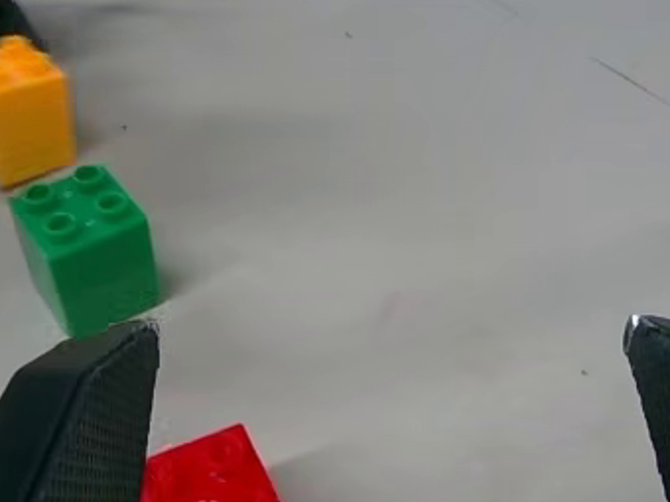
[request] Estimate the true distance between pixel (44, 282) and pixel (40, 193). Tell me briefly.
[reply] 0.025 m
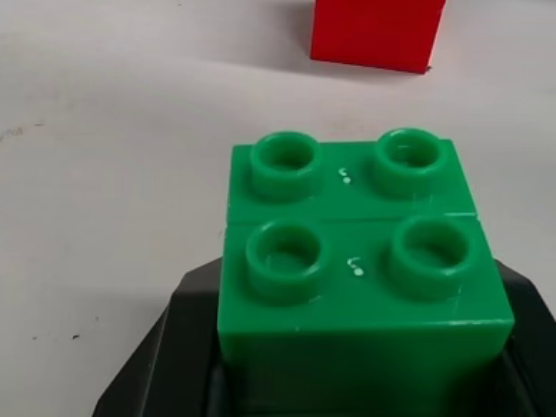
[request] Estimate the true distance between pixel (272, 379) and pixel (83, 3). Tell me briefly.
[reply] 0.149 m
